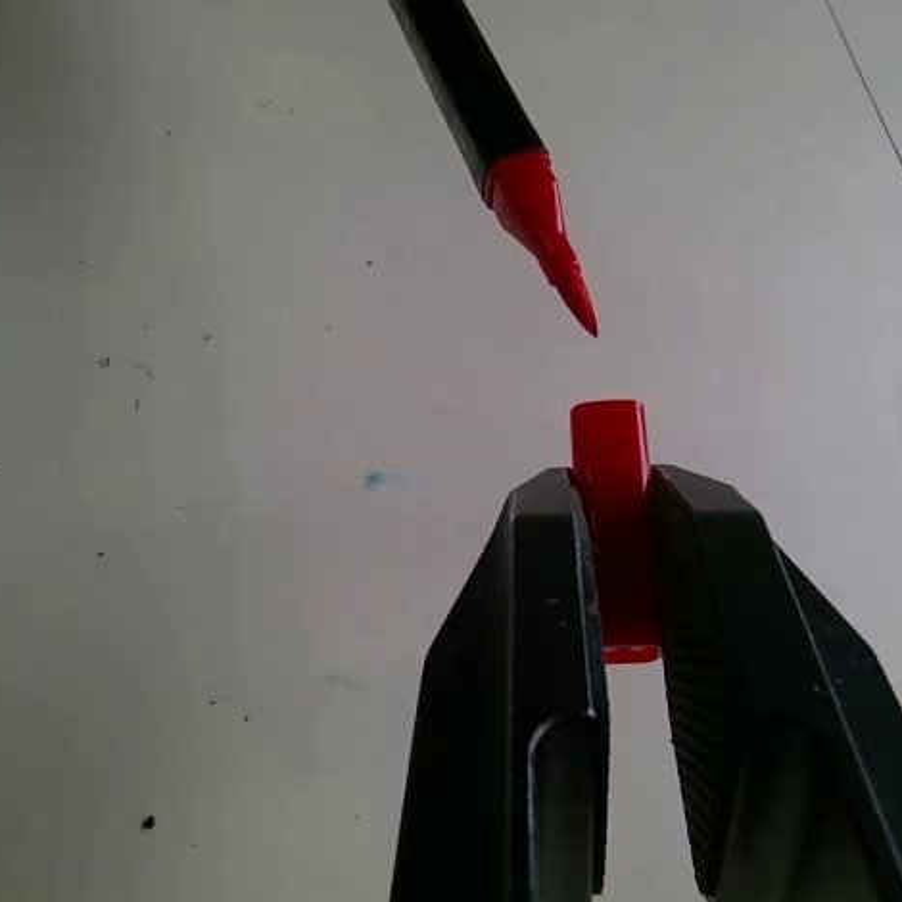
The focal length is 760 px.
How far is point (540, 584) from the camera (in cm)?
6.8
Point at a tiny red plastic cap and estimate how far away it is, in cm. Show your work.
Position in the image: (613, 469)
Opposite edges: (607, 401), (625, 661)
Span in the image = √((625 − 607)² + (661 − 401)²) = 261 px
Real span ≈ 3.3 cm
Distance from the camera = focal length × real span ÷ span in the image = 760 × 3.3 ÷ 261 = 9.6 cm
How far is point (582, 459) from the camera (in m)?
0.095
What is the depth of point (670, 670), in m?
0.085
